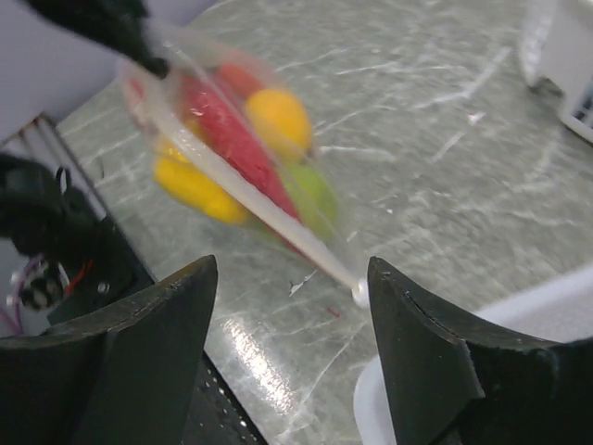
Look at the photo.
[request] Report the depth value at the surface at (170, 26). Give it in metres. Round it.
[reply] About 0.66 m
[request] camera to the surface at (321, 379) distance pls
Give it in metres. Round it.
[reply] About 0.36 m
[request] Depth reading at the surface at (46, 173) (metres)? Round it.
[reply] About 0.40 m
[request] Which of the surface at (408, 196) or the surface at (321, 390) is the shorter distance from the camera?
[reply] The surface at (321, 390)
